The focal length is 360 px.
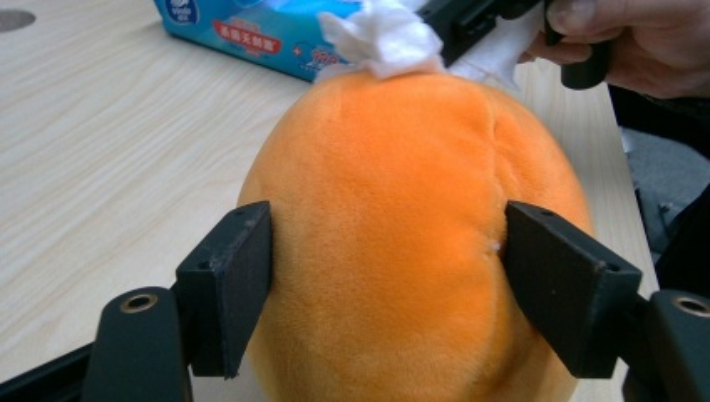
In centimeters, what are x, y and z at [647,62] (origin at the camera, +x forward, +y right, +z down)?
(19.8, 16.0, -7.6)

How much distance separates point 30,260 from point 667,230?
1.535 meters

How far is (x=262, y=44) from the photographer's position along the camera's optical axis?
280mm

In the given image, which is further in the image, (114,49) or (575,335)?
(114,49)

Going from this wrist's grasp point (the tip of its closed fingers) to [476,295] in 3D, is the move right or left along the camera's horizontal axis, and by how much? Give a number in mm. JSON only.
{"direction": "right", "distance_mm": 18}

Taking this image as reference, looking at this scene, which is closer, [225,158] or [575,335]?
[575,335]

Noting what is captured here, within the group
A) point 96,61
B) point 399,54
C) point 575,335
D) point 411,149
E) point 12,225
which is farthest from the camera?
point 96,61

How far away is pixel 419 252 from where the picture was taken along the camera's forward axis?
82 millimetres

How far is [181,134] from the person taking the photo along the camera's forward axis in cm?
23.3

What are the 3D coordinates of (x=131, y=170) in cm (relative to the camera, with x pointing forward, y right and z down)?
(20.7, -12.8, -1.8)

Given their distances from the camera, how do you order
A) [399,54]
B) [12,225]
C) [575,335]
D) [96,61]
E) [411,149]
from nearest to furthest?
1. [575,335]
2. [411,149]
3. [399,54]
4. [12,225]
5. [96,61]

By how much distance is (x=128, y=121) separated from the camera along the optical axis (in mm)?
236

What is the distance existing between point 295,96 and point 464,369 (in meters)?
0.242

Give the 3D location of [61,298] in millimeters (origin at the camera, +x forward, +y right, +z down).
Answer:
(153, -125, 41)

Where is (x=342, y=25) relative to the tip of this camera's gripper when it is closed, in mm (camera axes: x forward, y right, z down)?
(13, -14, -68)

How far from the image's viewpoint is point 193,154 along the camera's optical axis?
221mm

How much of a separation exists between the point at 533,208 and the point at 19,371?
184 millimetres

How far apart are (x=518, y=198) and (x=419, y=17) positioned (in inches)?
2.77

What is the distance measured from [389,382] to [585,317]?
1.58 inches

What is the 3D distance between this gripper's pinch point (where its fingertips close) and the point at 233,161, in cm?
14.0

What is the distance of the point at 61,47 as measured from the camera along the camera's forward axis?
28.7 centimetres

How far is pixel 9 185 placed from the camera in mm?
190

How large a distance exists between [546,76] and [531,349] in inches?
13.62

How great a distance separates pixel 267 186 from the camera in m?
0.098

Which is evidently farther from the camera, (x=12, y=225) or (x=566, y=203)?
(x=12, y=225)

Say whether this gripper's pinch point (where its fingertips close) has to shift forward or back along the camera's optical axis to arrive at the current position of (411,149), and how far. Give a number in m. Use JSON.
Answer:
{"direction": "back", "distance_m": 0.024}

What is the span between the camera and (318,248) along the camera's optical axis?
8.5cm
